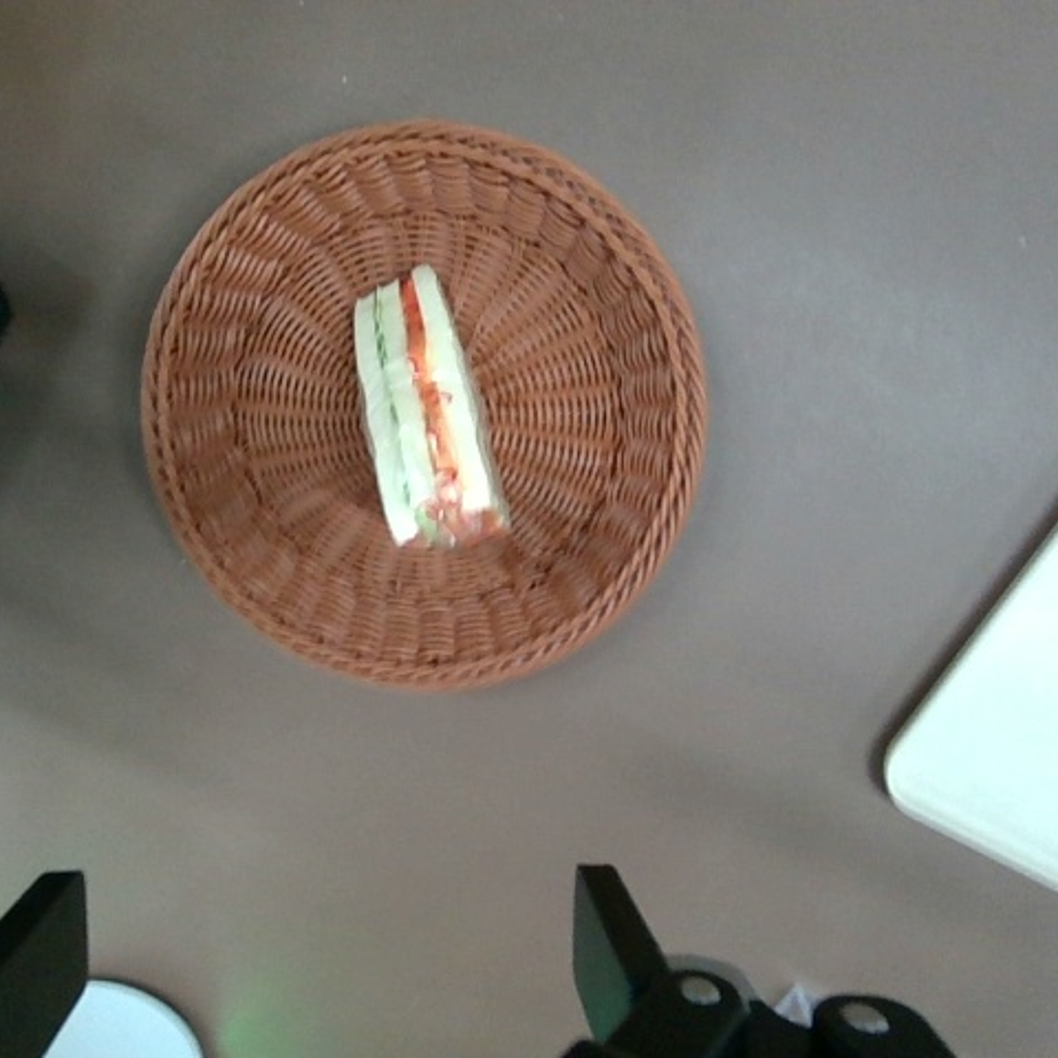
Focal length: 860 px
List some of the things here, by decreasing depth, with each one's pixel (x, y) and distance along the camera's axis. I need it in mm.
brown wicker basket: [580, 338]; 466 mm
wrapped sandwich: [437, 477]; 383 mm

